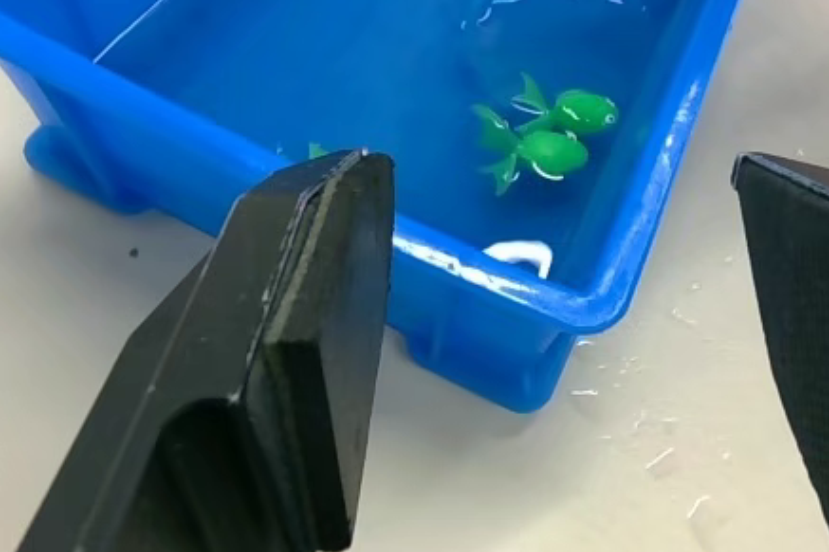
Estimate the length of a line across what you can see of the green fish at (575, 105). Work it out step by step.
Physical size ≈ 3.4 cm
Endpoints: (512, 103), (615, 107)
Size in pixels = √((615 − 512)² + (107 − 103)²) = 103 px
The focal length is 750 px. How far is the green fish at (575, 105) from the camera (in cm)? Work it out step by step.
Distance = focal length × physical size / size in pixels = 750 × 3.4 / 103 = 24.8 cm
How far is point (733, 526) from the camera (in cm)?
21.6
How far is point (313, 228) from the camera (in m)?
0.07
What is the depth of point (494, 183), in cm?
23.5
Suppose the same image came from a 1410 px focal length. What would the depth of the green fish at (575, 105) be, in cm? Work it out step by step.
Distance = focal length × physical size / size in pixels = 1410 × 3.4 / 103 = 46.5 cm
